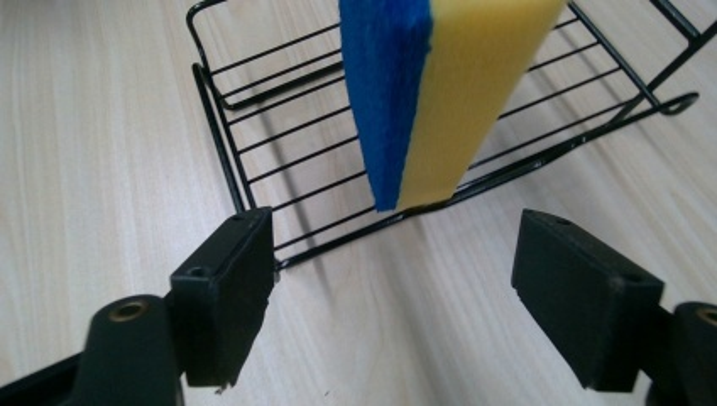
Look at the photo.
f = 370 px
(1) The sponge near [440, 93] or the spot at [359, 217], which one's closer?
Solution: The sponge near [440, 93]
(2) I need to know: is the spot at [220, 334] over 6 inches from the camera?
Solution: No
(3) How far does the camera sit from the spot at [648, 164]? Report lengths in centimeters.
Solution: 19.8 centimeters
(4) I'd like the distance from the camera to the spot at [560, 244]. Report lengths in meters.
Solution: 0.081 meters
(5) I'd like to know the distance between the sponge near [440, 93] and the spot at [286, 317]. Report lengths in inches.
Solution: 5.6 inches
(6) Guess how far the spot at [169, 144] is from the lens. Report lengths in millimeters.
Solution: 226 millimeters
